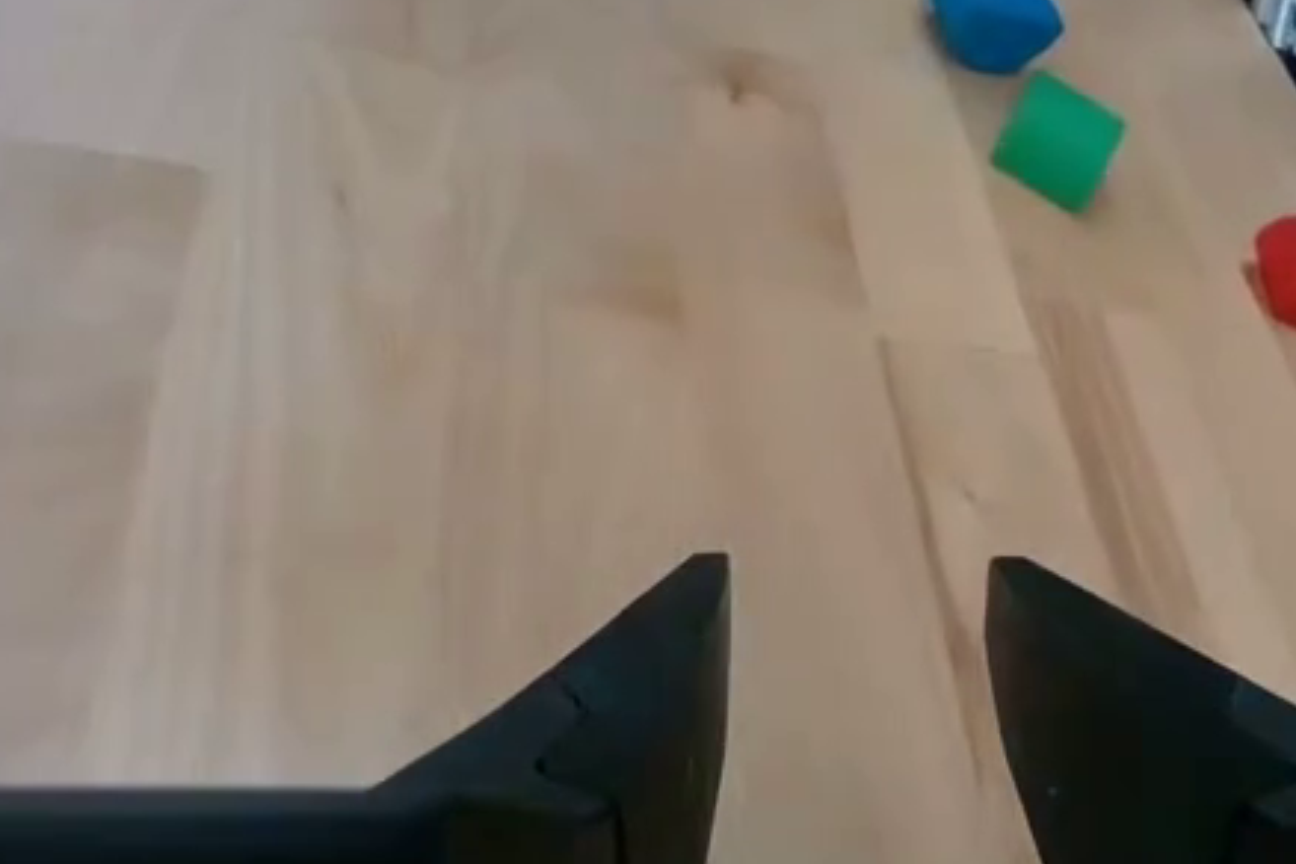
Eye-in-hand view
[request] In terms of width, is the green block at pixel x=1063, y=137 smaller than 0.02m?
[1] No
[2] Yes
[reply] [1]
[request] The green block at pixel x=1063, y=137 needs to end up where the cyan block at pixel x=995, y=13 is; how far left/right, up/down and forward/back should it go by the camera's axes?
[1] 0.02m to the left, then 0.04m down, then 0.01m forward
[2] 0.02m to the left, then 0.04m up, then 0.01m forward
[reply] [2]
